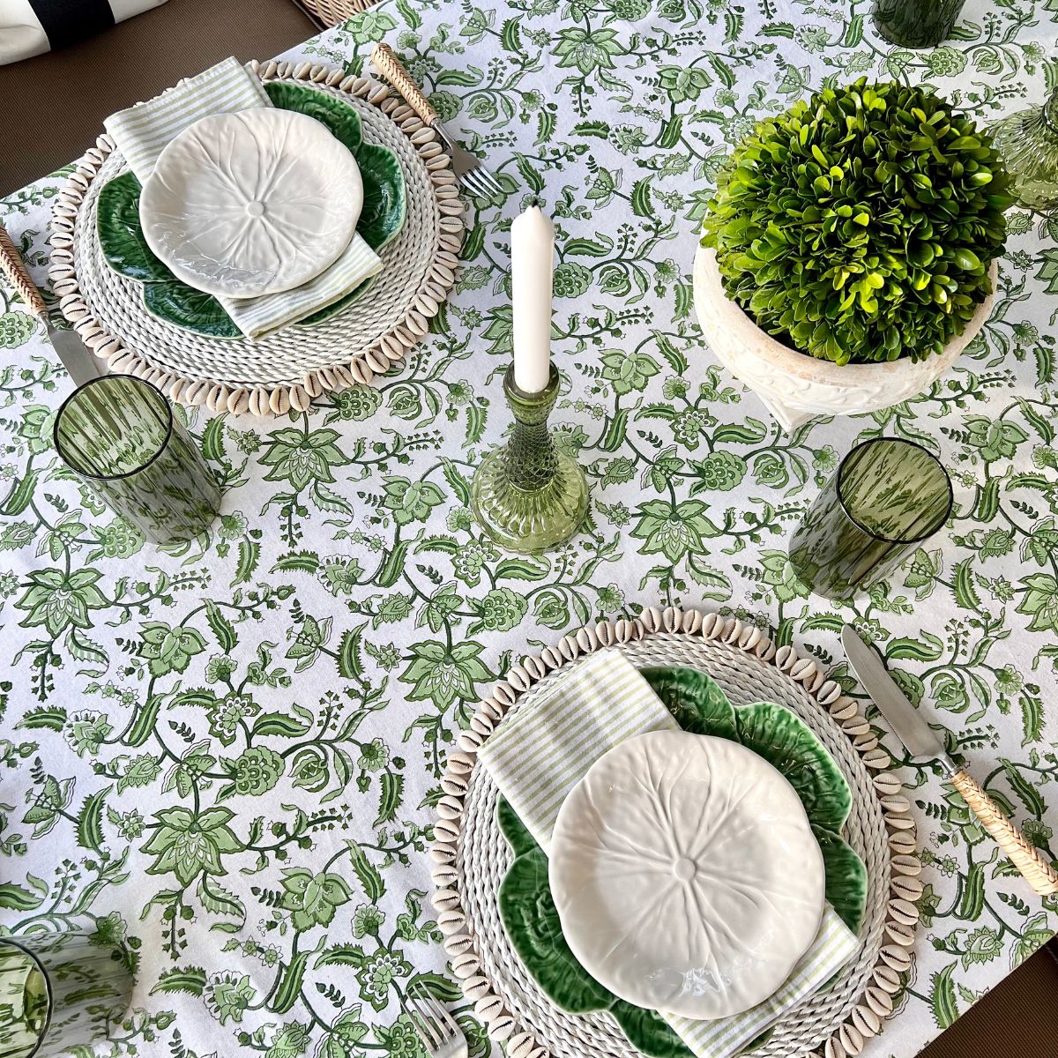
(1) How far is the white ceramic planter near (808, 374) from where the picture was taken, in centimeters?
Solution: 107.4
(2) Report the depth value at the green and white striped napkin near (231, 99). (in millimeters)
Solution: 1282
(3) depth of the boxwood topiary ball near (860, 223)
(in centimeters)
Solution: 103.1
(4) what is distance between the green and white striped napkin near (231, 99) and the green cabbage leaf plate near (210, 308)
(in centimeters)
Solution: 21.1
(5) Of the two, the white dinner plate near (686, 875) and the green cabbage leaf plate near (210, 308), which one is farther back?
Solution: green cabbage leaf plate
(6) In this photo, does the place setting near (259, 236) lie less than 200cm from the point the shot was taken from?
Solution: Yes
